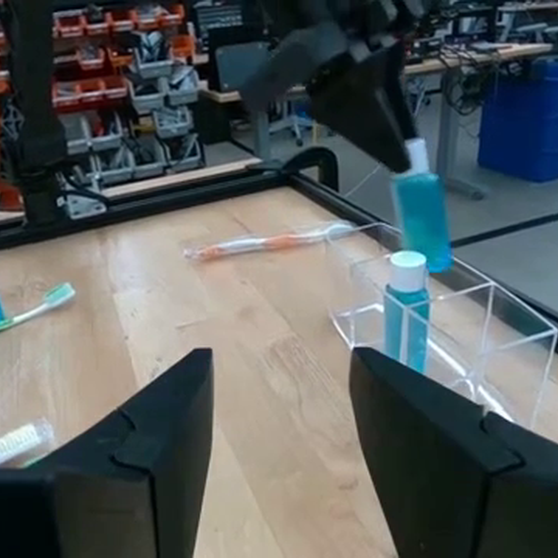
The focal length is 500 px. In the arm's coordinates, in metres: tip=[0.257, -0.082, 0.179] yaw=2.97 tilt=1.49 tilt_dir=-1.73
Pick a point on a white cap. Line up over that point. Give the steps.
White cap: pixel (406, 272)
Spot straight below the gripper: below the image
Gap right in the image ≈ 0.095 m
Gap up in the image ≈ 0.209 m
Image right, in the arm's axes = (cos(yaw), sin(yaw)) = (cos(2.97), sin(2.97)) = (-0.985, 0.171)
Image up, in the arm's axes = (-sin(yaw), cos(yaw)) = (-0.171, -0.985)
Move = gap right × image right + gap up × image up = 0.095 × (-0.985, 0.171) + 0.209 × (-0.171, -0.985) = (-0.129, -0.190) m
New position = tip + move = (0.257, -0.082) + (-0.129, -0.190) = (0.128, -0.272) m
Distance to move = √((-0.129)² + (-0.190)²) = 0.230 m
Lined up before the move (within 0.02 m)? 0.230 ≥ 0.02, so no
